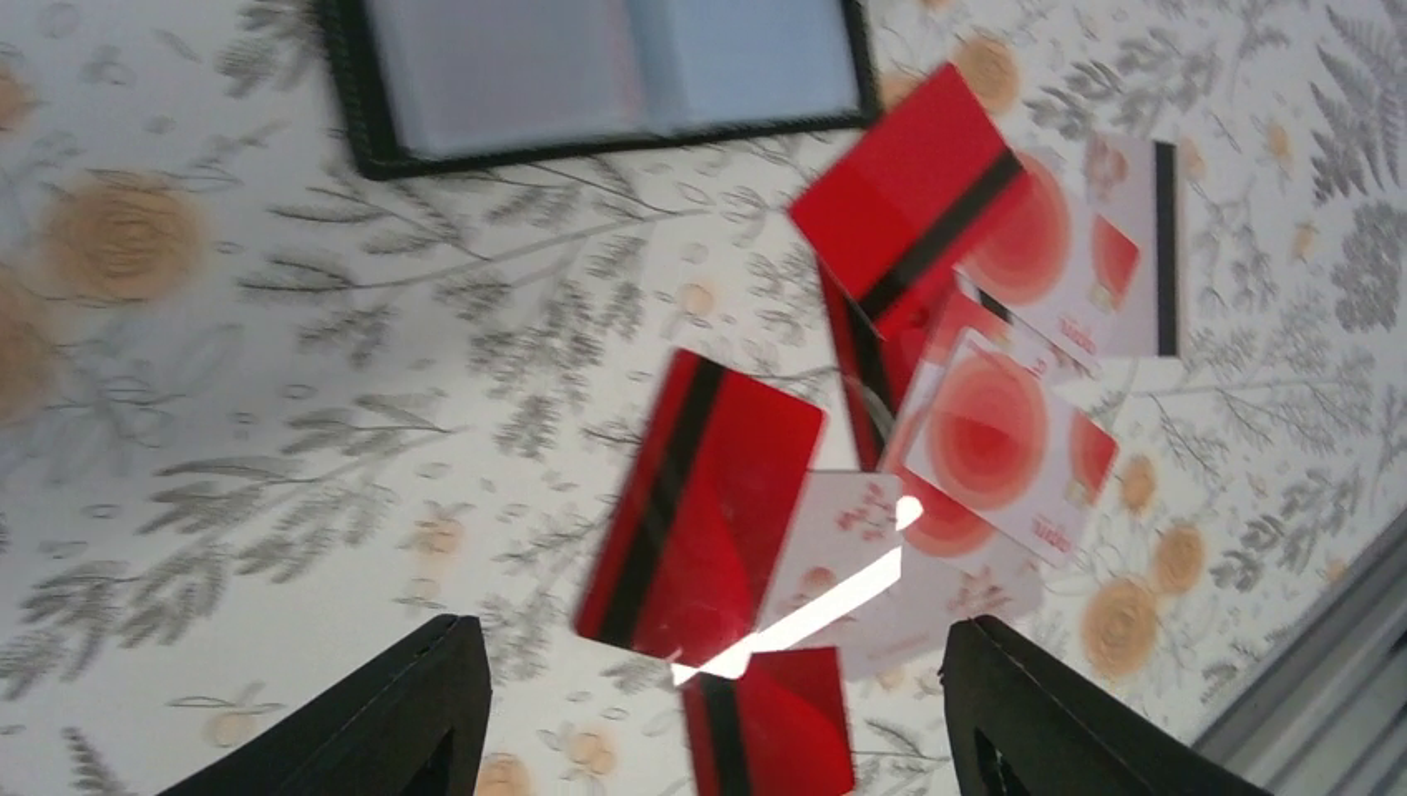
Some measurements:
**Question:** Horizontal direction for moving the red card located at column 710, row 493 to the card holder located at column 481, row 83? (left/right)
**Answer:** Left

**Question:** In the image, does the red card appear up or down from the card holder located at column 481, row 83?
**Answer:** Down

